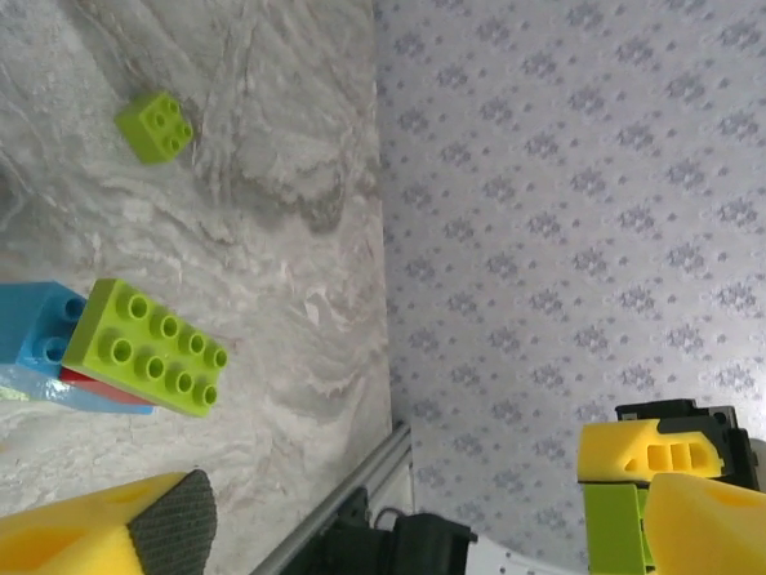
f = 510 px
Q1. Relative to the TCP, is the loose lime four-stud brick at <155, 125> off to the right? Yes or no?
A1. No.

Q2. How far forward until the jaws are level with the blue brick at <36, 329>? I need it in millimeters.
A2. 81 millimeters.

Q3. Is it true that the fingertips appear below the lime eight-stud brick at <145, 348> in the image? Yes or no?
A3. Yes.

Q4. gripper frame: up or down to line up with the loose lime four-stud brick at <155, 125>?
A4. Up.

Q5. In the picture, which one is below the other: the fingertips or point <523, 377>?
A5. The fingertips.

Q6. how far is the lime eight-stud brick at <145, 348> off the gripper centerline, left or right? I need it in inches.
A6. 4.0 inches left.

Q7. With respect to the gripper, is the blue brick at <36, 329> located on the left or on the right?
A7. Left.

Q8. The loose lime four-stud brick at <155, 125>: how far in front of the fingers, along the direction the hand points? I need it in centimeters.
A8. 23.9 centimeters.

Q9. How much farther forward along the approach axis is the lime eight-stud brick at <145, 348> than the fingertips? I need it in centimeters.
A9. 8.7 centimeters.

